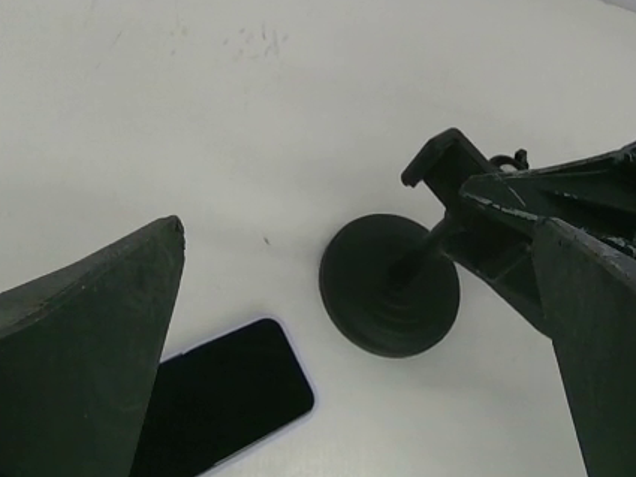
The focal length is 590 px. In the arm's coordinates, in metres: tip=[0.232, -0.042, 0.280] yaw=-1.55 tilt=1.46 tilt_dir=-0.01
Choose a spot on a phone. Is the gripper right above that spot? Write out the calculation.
Phone: at (223, 405)
Where the gripper would land: (226, 411)
Offset right in the image ≈ -0.002 m
Offset up in the image ≈ 0.003 m
Image right, in the arm's axes = (cos(yaw), sin(yaw)) = (cos(-1.55), sin(-1.55)) = (0.021, -1.000)
Image up, in the arm's axes = (-sin(yaw), cos(yaw)) = (1.000, 0.021)
Move = offset right · image right + offset up · image up = -0.002 · (0.021, -1.000) + 0.003 · (1.000, 0.021) = (0.003, 0.002) m
New position = tip + move = (0.232, -0.042) + (0.003, 0.002) = (0.235, -0.040) m
Length of the move = √(0.003² + 0.002²) = 0.004 m
Lined up (within 0.02 m)? 0.004 < 0.02, so yes
